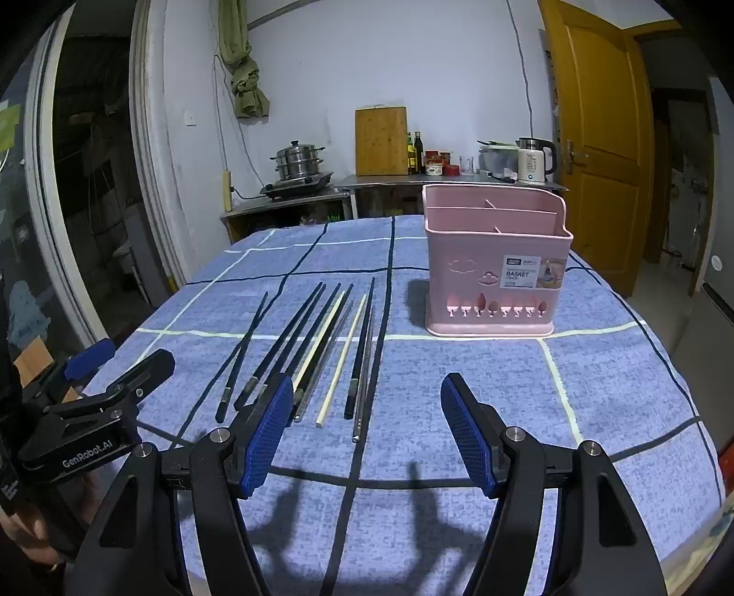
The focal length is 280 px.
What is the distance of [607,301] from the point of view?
276 millimetres

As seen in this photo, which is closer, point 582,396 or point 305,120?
point 582,396

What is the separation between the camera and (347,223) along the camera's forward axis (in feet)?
2.214

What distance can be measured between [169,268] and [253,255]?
3.476 ft

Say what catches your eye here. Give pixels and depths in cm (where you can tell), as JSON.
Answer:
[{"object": "yellow wooden door", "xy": [597, 138]}, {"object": "kettle", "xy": [535, 161], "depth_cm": 102.5}, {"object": "pink divided utensil basket", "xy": [496, 266], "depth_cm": 23.5}, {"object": "blue checked tablecloth", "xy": [482, 390], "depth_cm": 21.3}]

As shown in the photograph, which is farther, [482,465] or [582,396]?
[582,396]

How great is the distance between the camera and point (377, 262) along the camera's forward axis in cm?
44.5

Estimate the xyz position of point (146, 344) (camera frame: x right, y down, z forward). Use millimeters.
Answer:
(-324, 52, 325)

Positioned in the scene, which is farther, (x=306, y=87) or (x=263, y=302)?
(x=306, y=87)

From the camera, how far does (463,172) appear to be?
4.661 feet

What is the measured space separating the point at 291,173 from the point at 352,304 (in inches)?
51.43

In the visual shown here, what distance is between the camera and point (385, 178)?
1409 mm

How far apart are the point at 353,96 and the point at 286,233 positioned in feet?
4.278

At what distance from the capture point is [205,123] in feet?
3.612

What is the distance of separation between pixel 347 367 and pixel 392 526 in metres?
0.153

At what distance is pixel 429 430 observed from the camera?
189 mm

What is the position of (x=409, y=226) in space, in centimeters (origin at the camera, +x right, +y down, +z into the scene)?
(10.0, -18.2, 60.1)

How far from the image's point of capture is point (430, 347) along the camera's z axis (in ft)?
0.880
